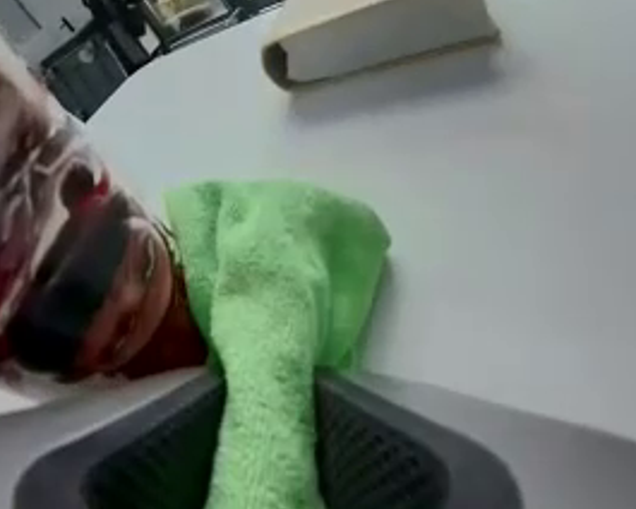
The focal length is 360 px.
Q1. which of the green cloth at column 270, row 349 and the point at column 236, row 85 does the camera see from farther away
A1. Probably the point at column 236, row 85.

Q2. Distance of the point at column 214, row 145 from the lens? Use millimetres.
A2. Depth: 264 mm.

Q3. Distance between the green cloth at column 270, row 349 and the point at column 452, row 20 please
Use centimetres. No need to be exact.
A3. I'd say 22 cm.

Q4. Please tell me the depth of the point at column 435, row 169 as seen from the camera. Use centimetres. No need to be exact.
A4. It's 17 cm away.

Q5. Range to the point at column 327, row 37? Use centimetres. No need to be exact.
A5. It's roughly 21 cm from the lens.

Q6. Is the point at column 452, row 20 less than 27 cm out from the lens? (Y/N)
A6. Y

